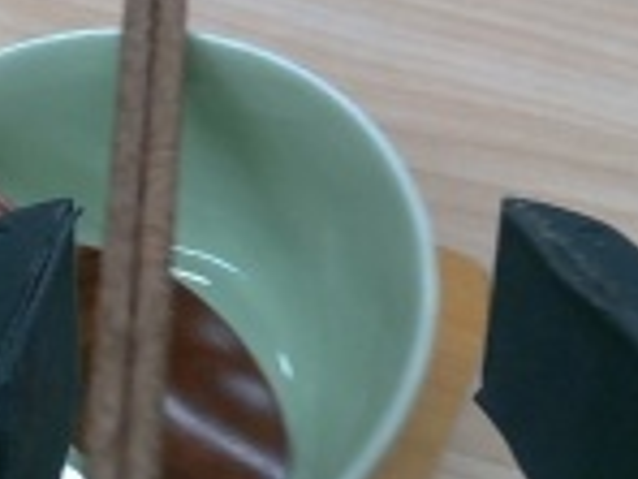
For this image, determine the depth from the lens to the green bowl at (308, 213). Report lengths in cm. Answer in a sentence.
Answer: The green bowl at (308, 213) sits 20.5 cm from the camera.
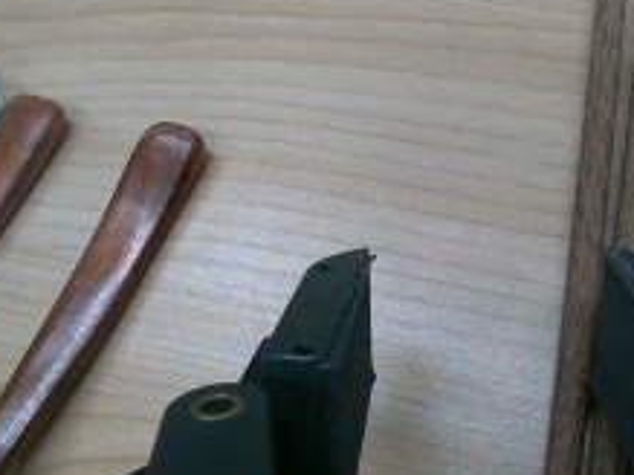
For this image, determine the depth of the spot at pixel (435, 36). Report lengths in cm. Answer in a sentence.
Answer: The spot at pixel (435, 36) sits 15.4 cm from the camera.
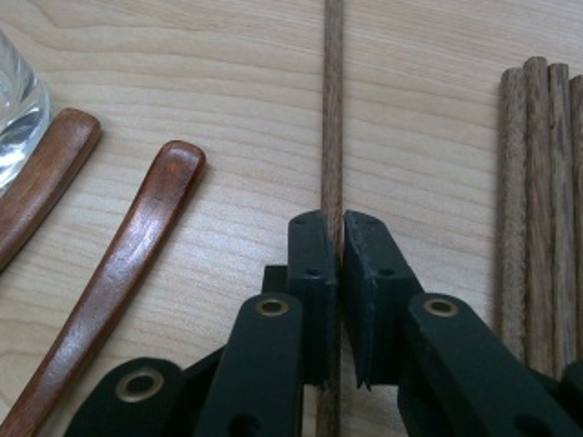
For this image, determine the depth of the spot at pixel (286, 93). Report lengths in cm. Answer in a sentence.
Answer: The spot at pixel (286, 93) sits 14.1 cm from the camera.
